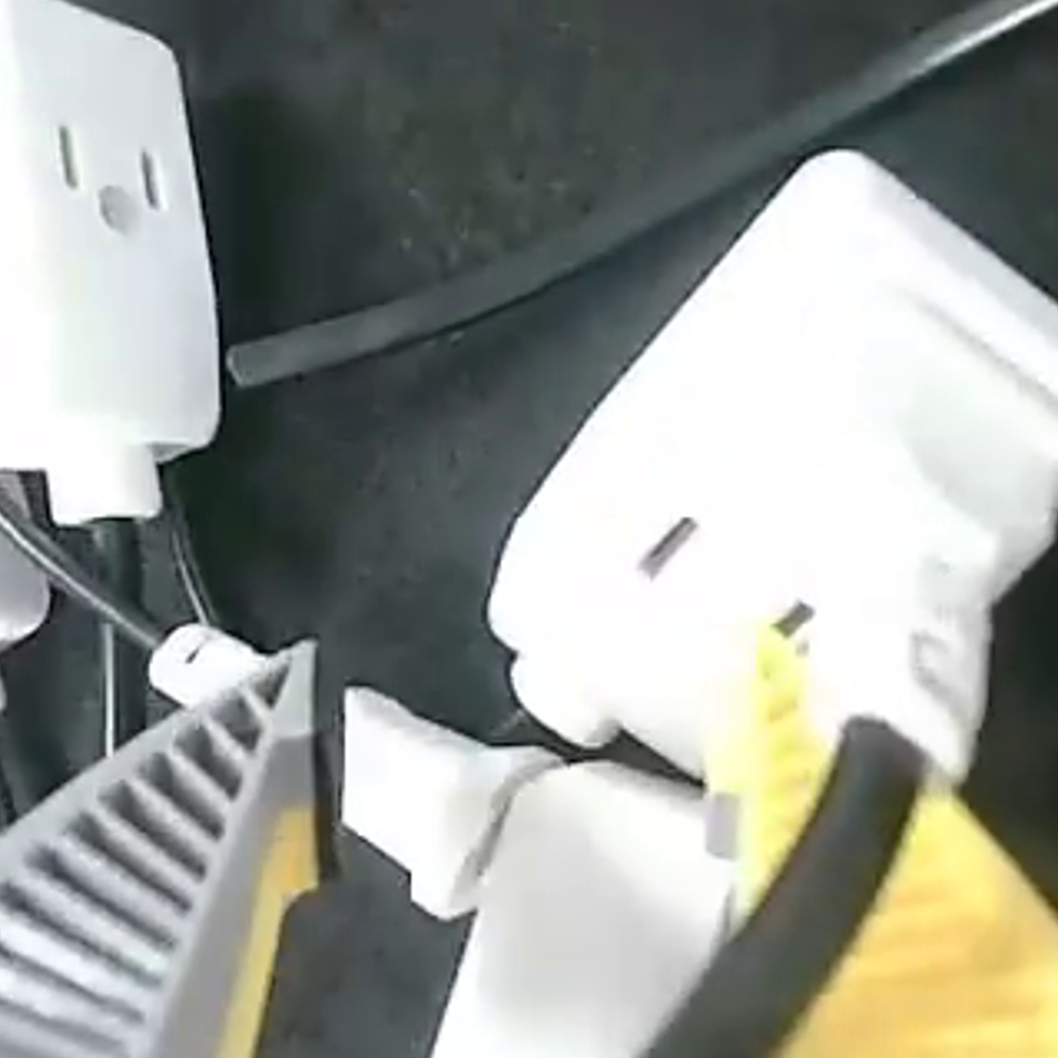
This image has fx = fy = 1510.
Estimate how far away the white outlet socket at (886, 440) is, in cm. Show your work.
Actual span ≈ 4.9 cm
Opposite edges: (664, 752), (1011, 266)
Apparent span = √((1011 − 664)² + (752 − 266)²) = 597 px
Depth = focal length × actual span / apparent span = 1510 × 4.9 / 597 = 12.4 cm
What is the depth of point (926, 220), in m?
0.118
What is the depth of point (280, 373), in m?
0.170
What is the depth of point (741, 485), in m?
0.120
